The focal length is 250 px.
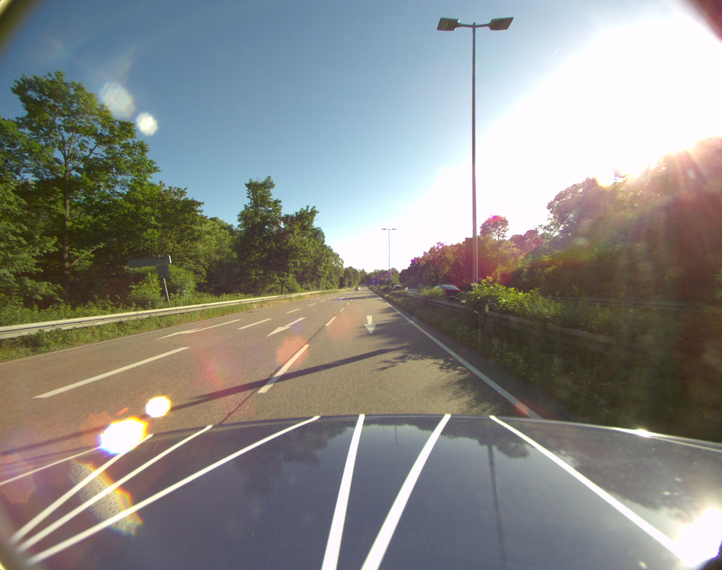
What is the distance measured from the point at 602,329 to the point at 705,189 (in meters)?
13.8

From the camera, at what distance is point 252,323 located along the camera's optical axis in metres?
12.4

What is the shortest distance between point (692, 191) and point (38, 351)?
77.7 feet

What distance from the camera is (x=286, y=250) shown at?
29038 mm

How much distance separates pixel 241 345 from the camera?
762cm

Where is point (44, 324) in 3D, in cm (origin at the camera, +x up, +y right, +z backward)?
(-101, -883, -705)

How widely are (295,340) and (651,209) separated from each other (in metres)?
18.8

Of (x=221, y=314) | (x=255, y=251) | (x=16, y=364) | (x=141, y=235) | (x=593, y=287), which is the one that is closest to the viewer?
(x=16, y=364)

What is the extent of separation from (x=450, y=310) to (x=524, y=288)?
21116 mm

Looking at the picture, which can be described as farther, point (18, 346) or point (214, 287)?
point (214, 287)

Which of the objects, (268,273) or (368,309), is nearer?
(368,309)

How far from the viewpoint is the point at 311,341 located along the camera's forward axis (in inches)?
312

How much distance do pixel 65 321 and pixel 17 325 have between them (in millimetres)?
1481

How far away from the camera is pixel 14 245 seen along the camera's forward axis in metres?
15.7

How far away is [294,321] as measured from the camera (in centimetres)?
1250

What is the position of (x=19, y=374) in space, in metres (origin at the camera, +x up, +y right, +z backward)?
(-1.88, -7.44, -5.50)

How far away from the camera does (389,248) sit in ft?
127

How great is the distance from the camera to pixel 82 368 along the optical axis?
5869 mm

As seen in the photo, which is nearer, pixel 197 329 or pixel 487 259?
pixel 197 329

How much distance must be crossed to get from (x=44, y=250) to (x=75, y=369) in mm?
18728

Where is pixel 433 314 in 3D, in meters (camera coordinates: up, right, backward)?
(-1.15, 3.01, -10.83)

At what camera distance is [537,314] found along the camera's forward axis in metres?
5.26

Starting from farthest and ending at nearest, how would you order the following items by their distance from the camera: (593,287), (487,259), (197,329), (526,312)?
(487,259) > (593,287) > (197,329) > (526,312)
